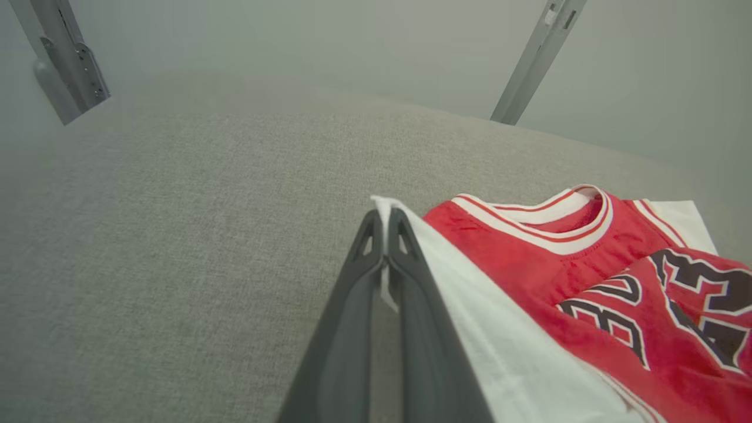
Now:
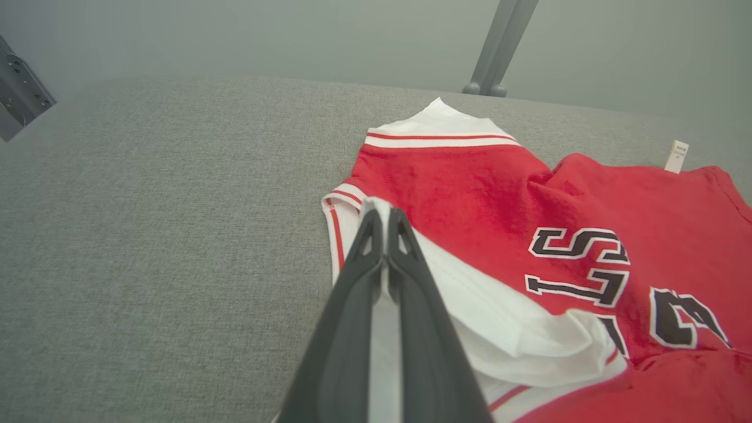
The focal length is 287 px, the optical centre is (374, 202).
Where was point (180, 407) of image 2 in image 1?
[279, 311]
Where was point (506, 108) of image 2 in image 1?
[531, 134]
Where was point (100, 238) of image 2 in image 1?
[203, 180]
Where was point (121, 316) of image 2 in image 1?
[226, 238]
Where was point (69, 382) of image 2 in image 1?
[179, 283]
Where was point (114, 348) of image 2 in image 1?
[221, 260]
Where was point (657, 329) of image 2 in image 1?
[672, 304]
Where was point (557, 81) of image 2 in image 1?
[568, 127]
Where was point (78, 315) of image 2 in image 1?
[187, 233]
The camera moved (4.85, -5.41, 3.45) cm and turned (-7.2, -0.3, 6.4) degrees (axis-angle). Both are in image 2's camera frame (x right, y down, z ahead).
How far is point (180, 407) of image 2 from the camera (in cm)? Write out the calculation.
In image 1: (279, 311)
Lens distortion: too large to triangulate
Estimated depth ≈ 13.4 cm
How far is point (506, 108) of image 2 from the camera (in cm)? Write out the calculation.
In image 1: (531, 134)
Lens distortion: small
Without the rotation = (531, 134) rotated by (7.2, 0.3, -6.4) degrees = (529, 76)
Shift in y = 76 - 108 = -32 px
Pixels from centre = 76 - 202 = -126 px
Depth = (focal length * move down - pixels from centre * move ahead) / shift = (287 * (-5.41) - (-126) * 3.45) / (-32) = (-1552.67 - (-434.7)) / (-32) = -1117.97 / (-32) = 34.9 cm
